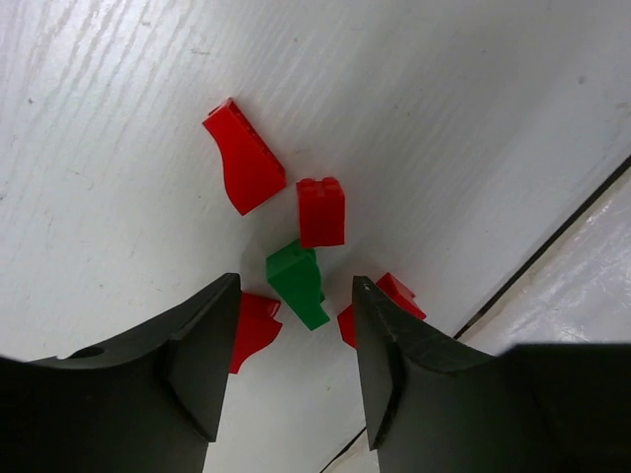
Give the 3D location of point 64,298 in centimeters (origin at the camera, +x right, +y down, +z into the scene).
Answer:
(-10.0, 2.4, 15.8)

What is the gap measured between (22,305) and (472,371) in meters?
0.178

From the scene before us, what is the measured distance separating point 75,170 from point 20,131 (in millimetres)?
20

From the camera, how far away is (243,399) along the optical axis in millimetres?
196

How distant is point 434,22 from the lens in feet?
0.403

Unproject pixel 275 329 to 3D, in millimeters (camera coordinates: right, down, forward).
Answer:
(-13, 36, 157)

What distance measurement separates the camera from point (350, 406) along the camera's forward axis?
0.677 feet

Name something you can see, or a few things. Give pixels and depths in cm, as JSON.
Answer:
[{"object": "white table", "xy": [473, 118], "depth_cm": 13.9}]

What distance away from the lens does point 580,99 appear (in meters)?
0.139

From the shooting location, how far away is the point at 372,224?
0.510 feet

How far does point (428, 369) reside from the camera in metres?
0.057

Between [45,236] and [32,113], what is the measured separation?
4.6 cm

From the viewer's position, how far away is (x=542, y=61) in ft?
0.432

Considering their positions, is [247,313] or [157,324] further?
[247,313]

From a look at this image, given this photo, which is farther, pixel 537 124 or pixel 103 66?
pixel 537 124

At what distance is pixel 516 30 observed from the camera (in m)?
0.126

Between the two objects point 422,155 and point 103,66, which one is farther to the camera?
point 422,155

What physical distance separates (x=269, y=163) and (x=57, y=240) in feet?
0.291
